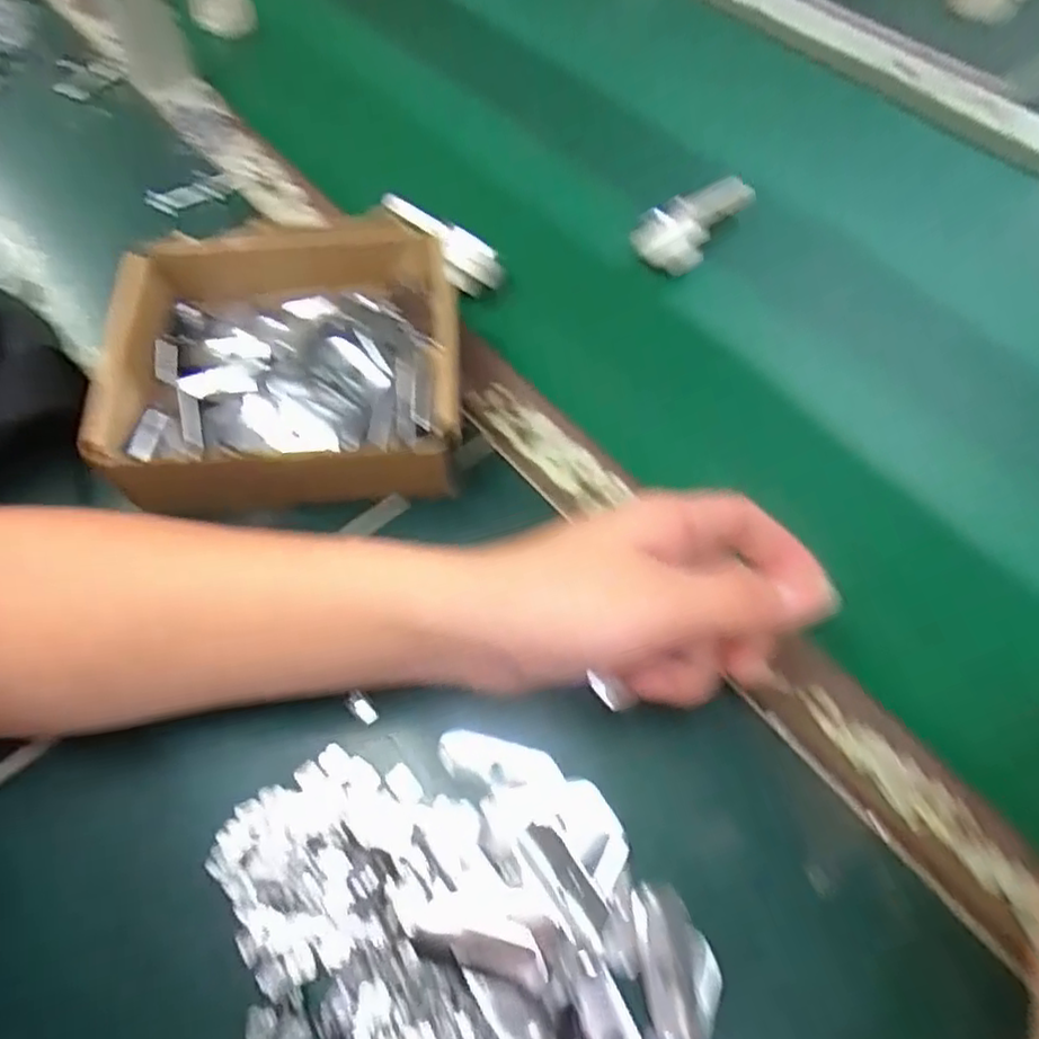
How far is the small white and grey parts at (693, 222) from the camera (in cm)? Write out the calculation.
Opposite edges: (735, 175), (654, 269)
Actual size ≈ 7.9 cm
Size in the image = √((735 - 654)² + (269 - 175)²) = 124 px
Focal length ≈ 740 px
Depth = focal length × actual size / size in the image = 740 × 7.9 / 124 = 47.1 cm
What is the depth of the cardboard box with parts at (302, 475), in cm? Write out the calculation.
Opposite edges: (93, 367), (459, 364)
Actual size ≈ 19.4 cm
Size in the image = √((459 - 93)² + (367 - 364)²) = 366 px
Depth = focal length × actual size / size in the image = 740 × 19.4 / 366 = 39.2 cm
